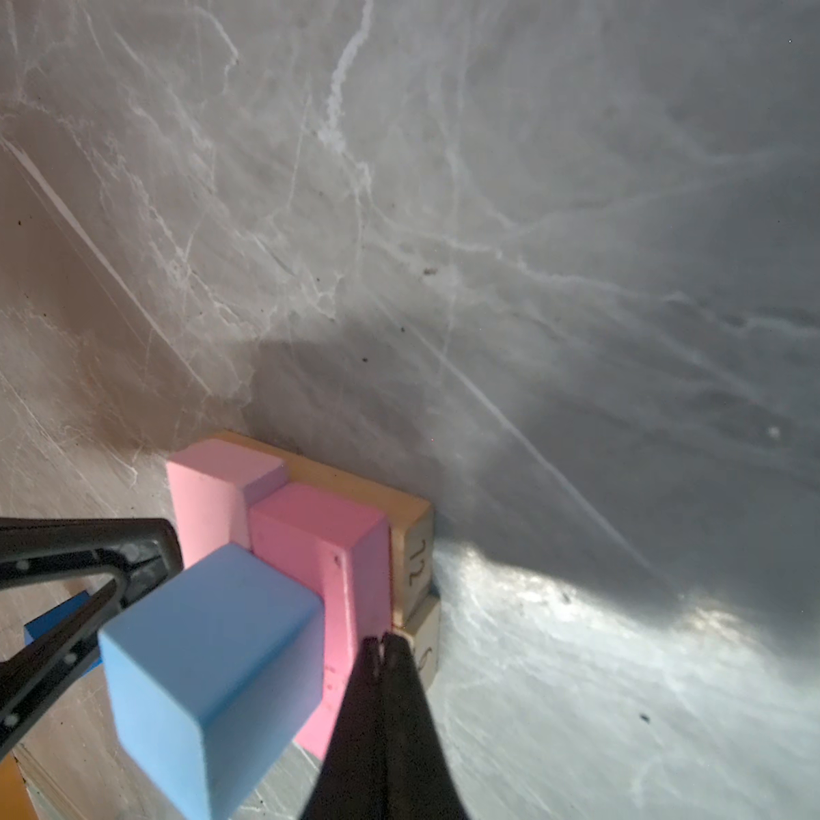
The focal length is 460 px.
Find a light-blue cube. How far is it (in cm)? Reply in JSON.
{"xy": [214, 653], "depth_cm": 8.3}
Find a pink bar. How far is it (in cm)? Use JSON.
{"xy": [223, 476], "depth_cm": 10.6}
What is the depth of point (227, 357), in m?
0.139
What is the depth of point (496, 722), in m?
0.117
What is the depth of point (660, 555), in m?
0.085
